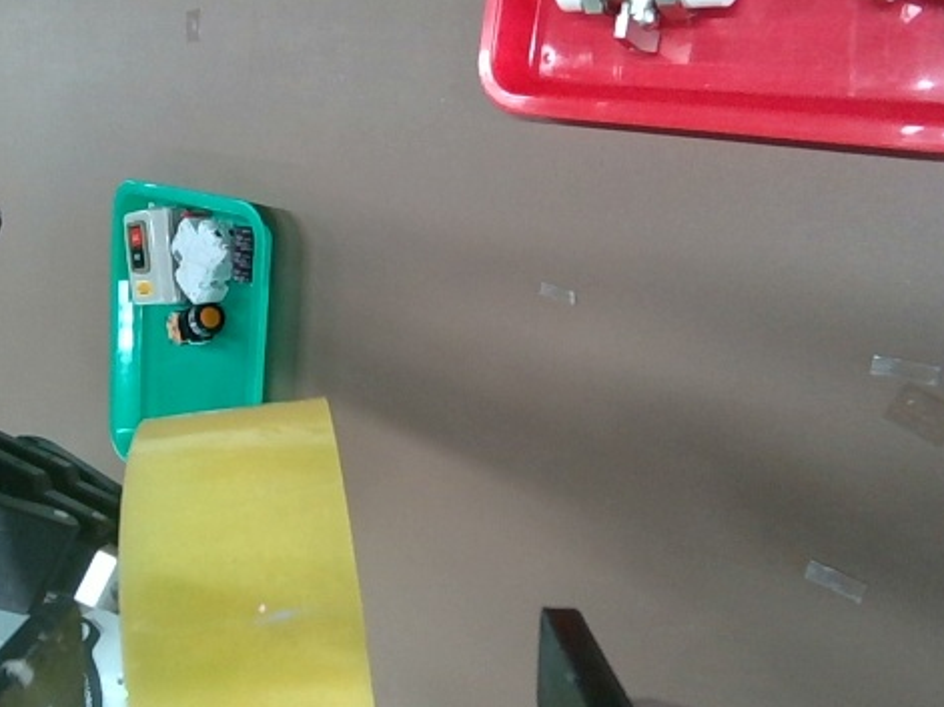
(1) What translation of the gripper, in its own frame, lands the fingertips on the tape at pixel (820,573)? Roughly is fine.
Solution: It's 0.28 m to the right, 0.11 m down and 0.28 m forward.
